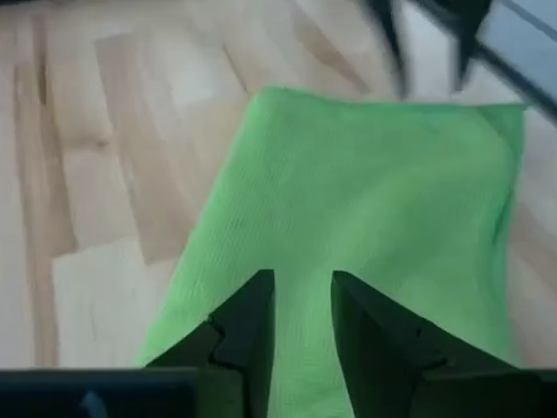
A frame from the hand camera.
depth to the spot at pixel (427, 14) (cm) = 34.9
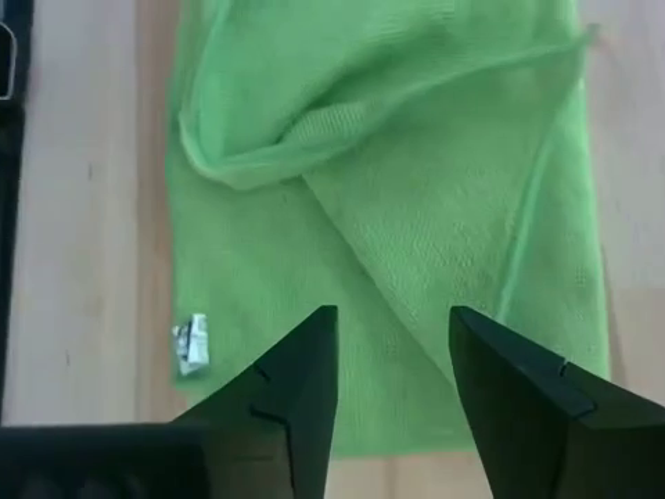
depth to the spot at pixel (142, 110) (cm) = 23.7
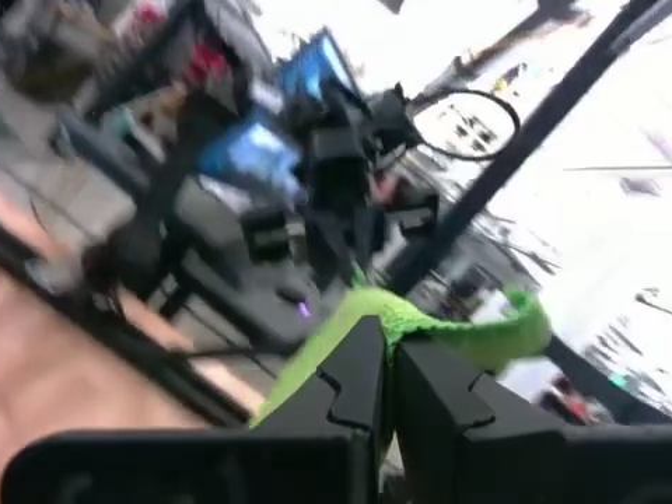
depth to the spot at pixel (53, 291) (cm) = 68.3
